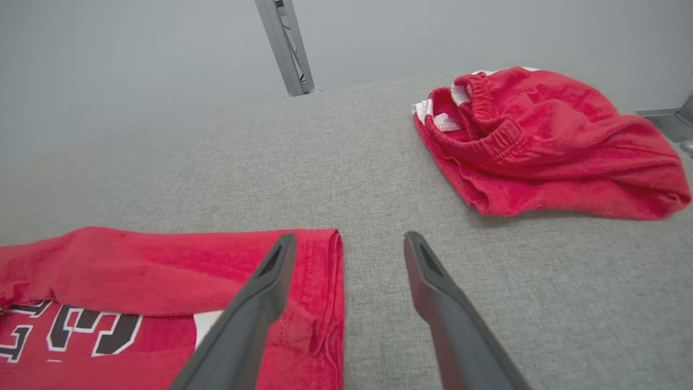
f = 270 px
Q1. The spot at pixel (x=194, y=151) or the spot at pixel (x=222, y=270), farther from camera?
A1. The spot at pixel (x=194, y=151).

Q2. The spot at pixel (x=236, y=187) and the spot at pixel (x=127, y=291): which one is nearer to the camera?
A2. The spot at pixel (x=127, y=291).

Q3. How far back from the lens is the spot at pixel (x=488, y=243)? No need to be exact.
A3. 169mm.

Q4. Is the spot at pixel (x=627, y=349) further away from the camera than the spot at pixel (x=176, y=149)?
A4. No.

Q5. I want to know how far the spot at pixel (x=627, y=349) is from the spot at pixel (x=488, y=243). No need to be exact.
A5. 80mm.

